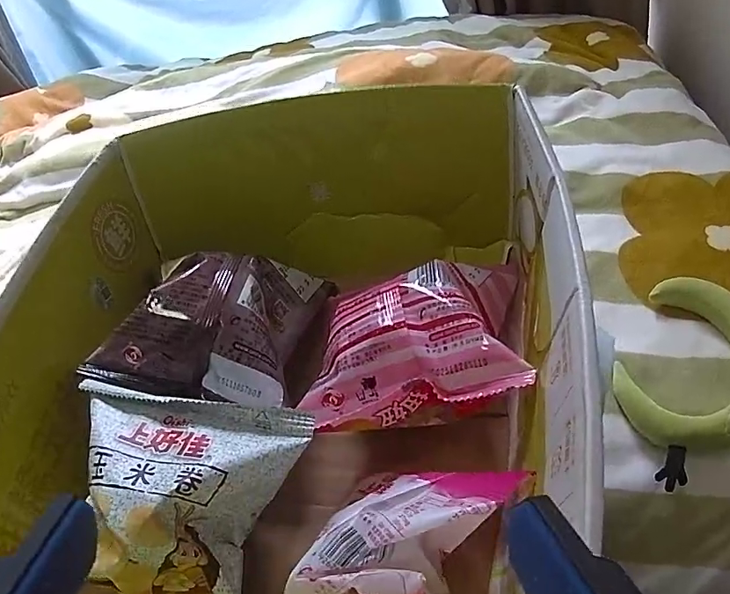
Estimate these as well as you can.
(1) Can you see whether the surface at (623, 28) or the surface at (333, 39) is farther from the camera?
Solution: the surface at (333, 39)
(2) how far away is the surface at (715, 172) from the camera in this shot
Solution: 58.9 cm
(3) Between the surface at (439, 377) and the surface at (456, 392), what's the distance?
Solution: 1.0 cm
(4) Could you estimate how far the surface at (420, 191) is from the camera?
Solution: 30.9 cm
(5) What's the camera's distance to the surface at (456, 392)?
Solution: 21.4 cm
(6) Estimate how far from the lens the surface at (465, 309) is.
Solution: 22.7 cm
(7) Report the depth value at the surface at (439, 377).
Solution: 21.7 cm
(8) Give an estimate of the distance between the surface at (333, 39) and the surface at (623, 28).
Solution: 61.4 cm
